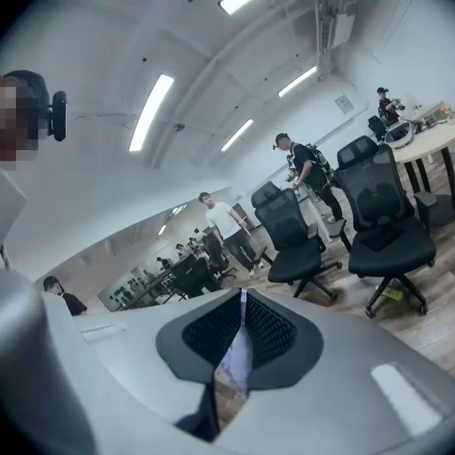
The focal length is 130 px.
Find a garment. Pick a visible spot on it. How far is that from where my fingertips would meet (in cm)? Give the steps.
Where the fingertips would meet: at (238, 287), depth ≈ 10.7 cm
Garment: at (218, 217), depth ≈ 231.4 cm
Forward = object depth − fingertip depth = 231.4 − 10.7 = 220.7 cm
Right of the fingertips ≈ -49.5 cm
Down from the fingertips ≈ -16.7 cm
Straight-line distance = √(forward² + right² + down²) = √(220.7² + (-49.5)² + (-16.7)²) = 226.8 cm
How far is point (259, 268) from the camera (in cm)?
239.5
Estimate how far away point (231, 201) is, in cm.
555.5
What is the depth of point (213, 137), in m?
3.525
